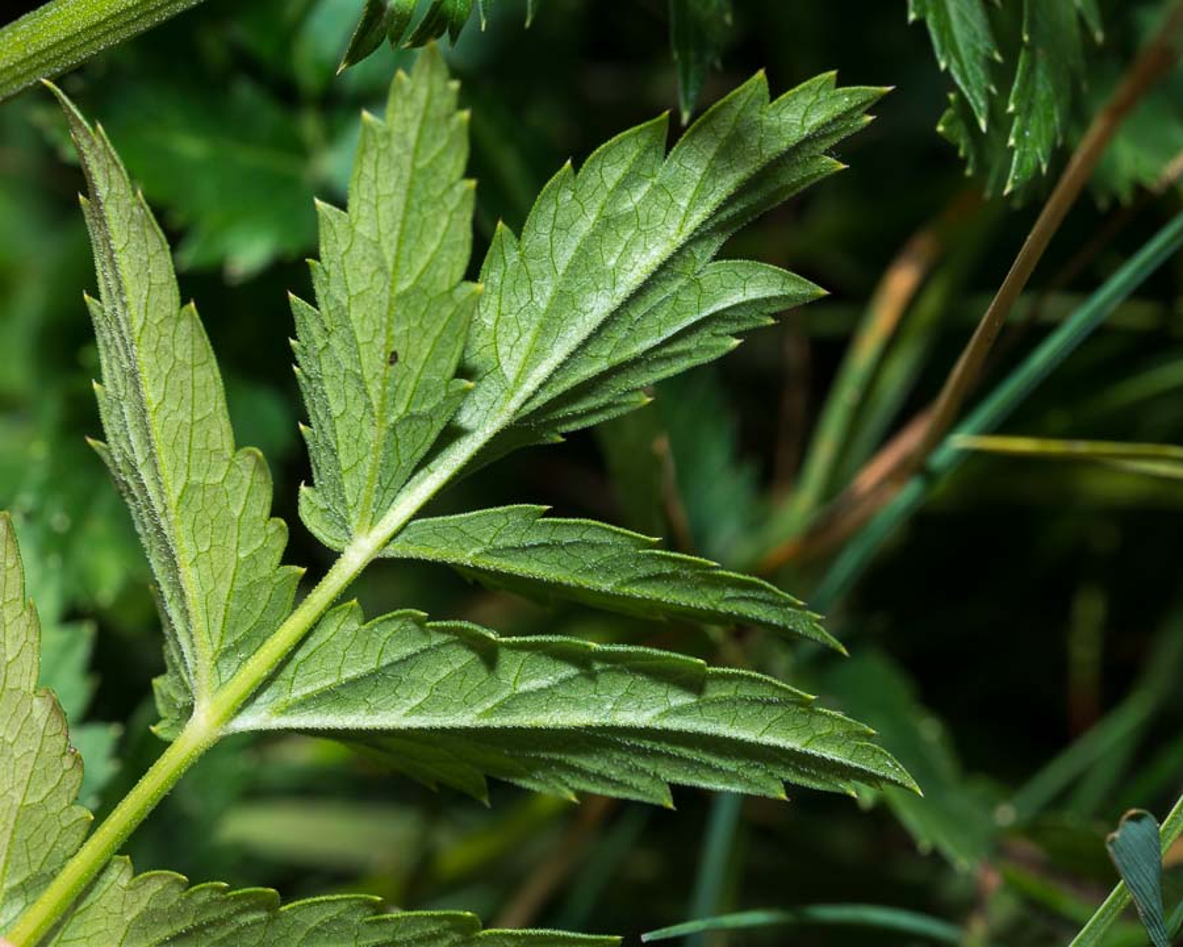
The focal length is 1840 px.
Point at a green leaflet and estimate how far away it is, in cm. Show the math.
Location: (557, 713)
Edges: (274, 681), (899, 766)
Apparent size = √((899 - 274)² + (766 - 681)²) = 631 px
Actual size ≈ 3.8 cm
Distance = focal length × actual size / apparent size = 1840 × 3.8 / 631 = 11.1 cm
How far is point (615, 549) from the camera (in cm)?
11.0
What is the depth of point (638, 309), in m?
0.110
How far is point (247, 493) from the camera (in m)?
0.110
